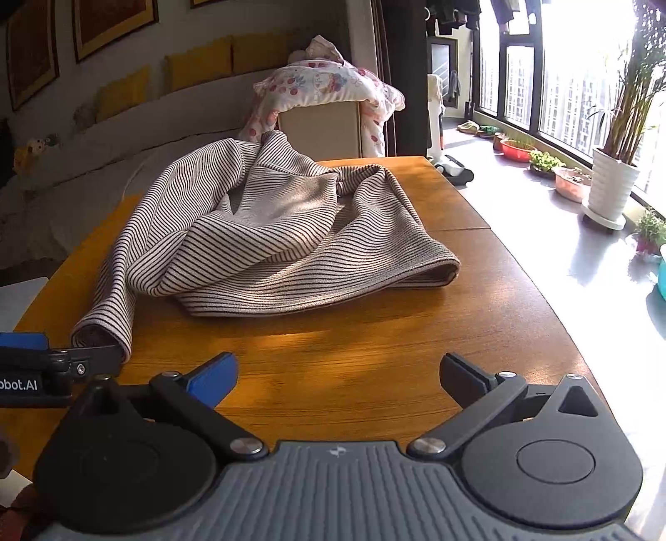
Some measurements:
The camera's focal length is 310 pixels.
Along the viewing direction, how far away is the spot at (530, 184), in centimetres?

177.9 centimetres.

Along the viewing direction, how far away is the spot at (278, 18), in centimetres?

117.8 centimetres.

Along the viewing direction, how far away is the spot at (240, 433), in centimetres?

6.1 centimetres.

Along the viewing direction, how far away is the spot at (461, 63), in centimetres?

294.3 centimetres.

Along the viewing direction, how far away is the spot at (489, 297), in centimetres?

23.2 centimetres.

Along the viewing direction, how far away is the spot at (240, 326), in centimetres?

22.6 centimetres.

